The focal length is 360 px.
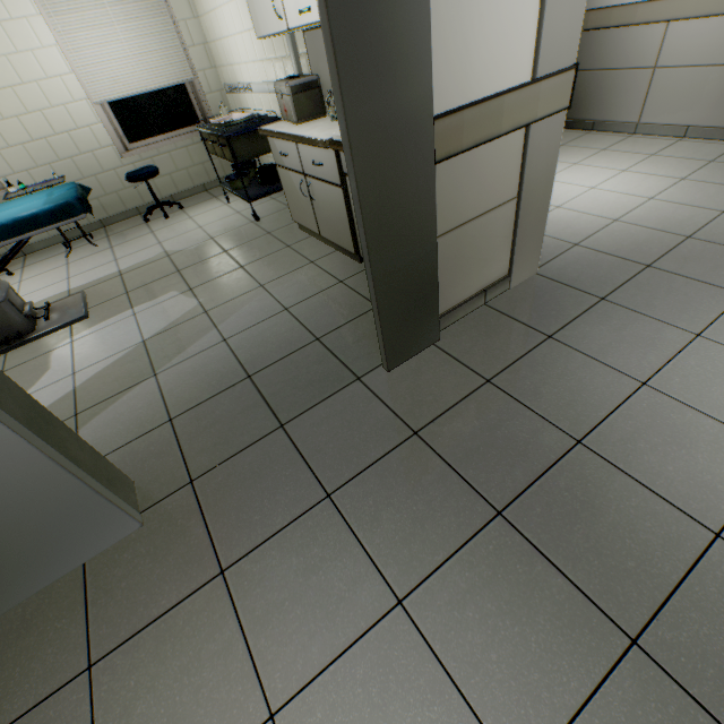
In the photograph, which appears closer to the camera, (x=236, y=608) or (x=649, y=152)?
(x=236, y=608)

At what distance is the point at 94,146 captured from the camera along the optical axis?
463 centimetres

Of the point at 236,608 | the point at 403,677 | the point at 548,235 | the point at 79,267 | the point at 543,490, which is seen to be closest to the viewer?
the point at 403,677

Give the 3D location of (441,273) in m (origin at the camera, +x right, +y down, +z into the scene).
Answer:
(0.45, -0.50, 2.03)

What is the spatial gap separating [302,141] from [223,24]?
2.93m

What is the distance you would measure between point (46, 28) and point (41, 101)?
0.72 m

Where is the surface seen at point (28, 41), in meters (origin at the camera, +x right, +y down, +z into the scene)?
(-3.61, -3.48, 3.93)

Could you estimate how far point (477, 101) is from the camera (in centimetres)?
154

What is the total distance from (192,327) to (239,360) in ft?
2.22

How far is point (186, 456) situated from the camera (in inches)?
74.4

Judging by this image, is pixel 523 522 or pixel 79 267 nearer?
pixel 523 522

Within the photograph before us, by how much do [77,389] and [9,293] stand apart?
138 cm

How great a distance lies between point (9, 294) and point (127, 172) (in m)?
2.80

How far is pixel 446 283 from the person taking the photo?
2096 millimetres

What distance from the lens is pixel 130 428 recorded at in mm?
2109

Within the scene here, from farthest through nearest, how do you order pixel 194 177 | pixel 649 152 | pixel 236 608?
pixel 194 177
pixel 649 152
pixel 236 608

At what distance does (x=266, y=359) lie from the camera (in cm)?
236

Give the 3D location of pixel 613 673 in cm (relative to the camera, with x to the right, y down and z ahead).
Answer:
(73, 90, 105)

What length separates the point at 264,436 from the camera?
1.90 metres

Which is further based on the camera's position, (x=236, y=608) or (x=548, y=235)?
(x=548, y=235)

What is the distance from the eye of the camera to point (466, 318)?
2.31m

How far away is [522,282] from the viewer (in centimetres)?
249

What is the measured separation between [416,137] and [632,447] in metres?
1.55
